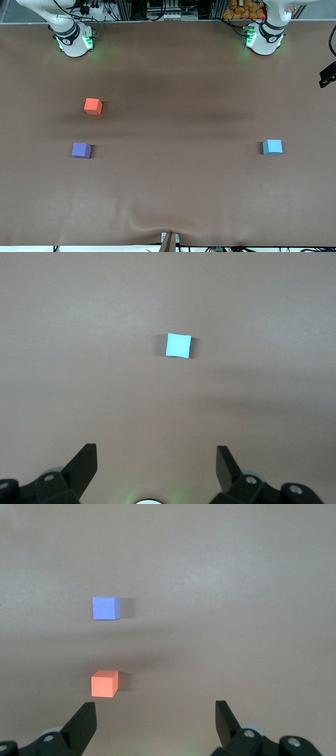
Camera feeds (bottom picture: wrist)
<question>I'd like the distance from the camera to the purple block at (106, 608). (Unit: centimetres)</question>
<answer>54.7 centimetres</answer>
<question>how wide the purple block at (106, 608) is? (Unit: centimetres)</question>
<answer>7.4 centimetres</answer>
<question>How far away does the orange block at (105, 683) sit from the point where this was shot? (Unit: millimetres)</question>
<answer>584 millimetres</answer>
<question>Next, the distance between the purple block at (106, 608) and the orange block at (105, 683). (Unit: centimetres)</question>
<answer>21.7 centimetres</answer>
